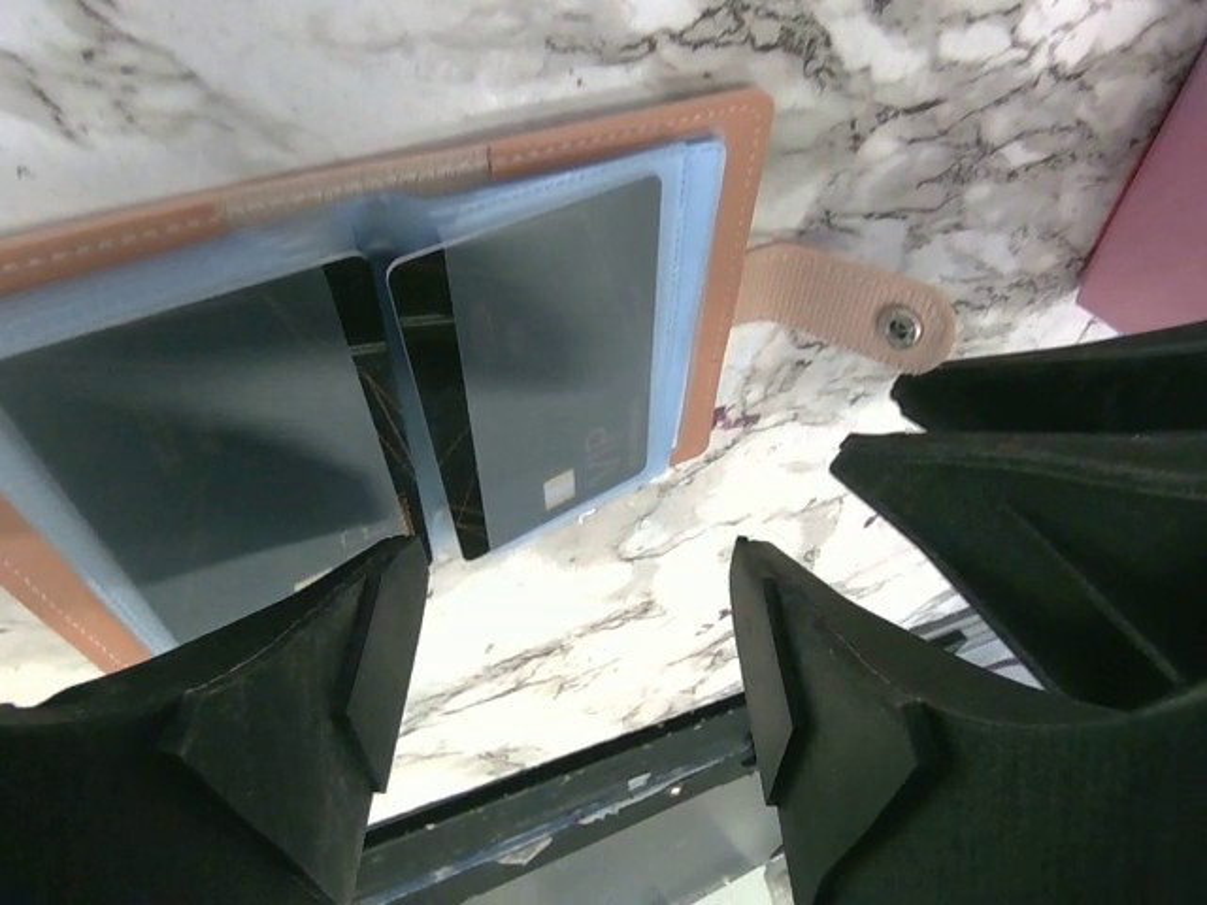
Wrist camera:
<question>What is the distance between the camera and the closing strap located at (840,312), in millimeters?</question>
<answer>176 mm</answer>
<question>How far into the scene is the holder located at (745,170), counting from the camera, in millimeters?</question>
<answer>150 mm</answer>
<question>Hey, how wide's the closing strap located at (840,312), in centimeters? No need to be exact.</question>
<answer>2 cm</answer>
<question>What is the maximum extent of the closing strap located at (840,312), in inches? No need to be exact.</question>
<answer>2 in</answer>
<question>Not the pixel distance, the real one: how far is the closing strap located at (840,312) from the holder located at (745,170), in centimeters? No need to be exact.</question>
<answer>4 cm</answer>
